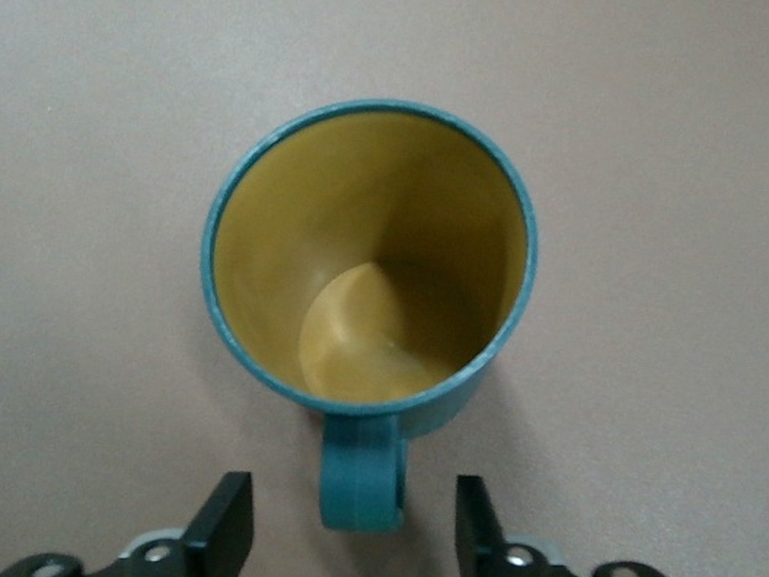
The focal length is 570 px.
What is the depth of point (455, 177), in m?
0.16
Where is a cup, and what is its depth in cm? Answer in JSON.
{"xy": [370, 257], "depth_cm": 23.3}
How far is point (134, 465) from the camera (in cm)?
21.7
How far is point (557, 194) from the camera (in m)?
0.25
